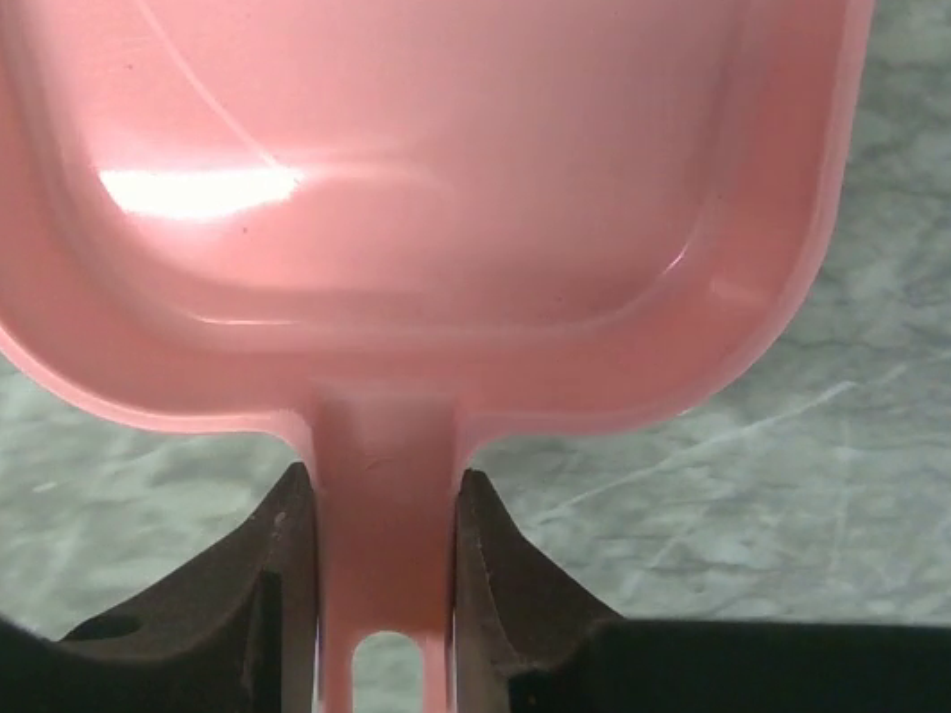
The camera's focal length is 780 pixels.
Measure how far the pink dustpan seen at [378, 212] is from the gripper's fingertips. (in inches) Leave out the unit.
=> 2.1
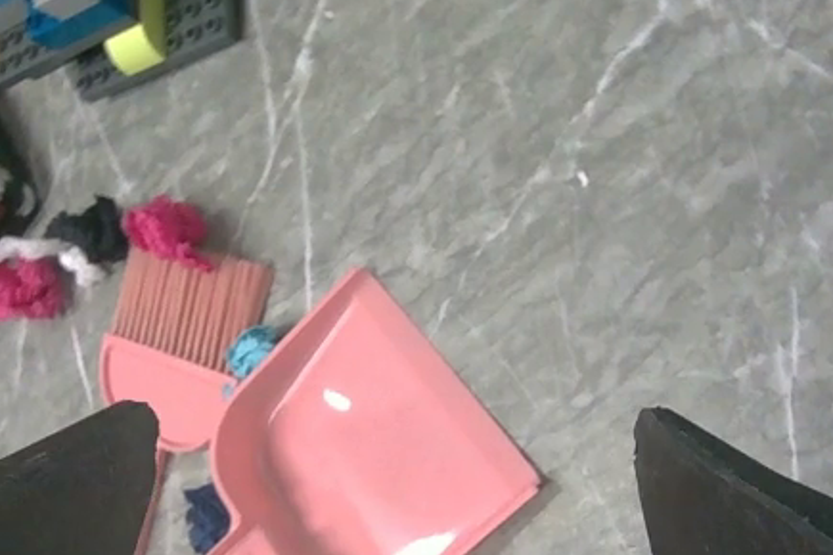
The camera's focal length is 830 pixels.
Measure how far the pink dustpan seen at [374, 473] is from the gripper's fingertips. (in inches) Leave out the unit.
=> 10.2
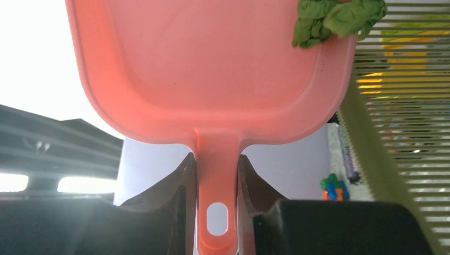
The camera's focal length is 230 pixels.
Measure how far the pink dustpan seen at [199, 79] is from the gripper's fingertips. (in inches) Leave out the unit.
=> 2.0
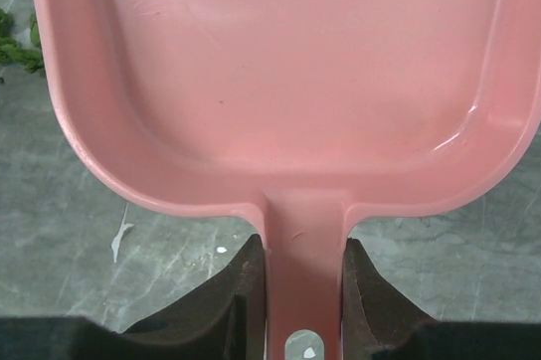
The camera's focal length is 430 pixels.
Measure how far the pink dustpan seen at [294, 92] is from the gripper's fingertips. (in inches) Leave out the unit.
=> 2.1
